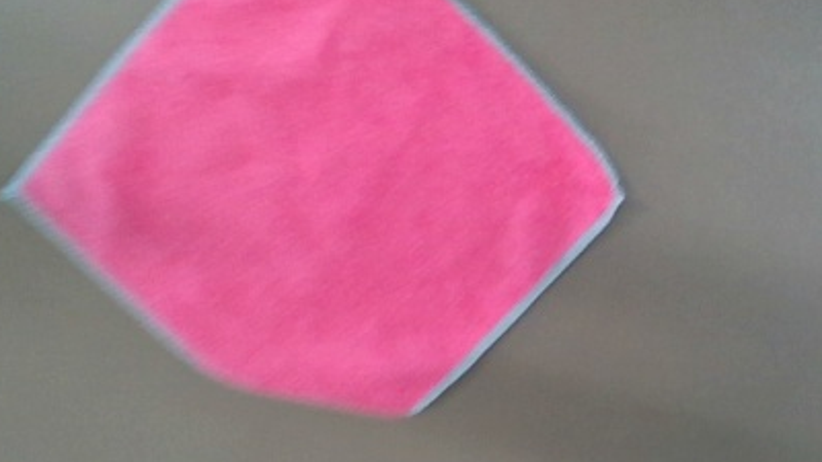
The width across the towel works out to 24 centimeters.
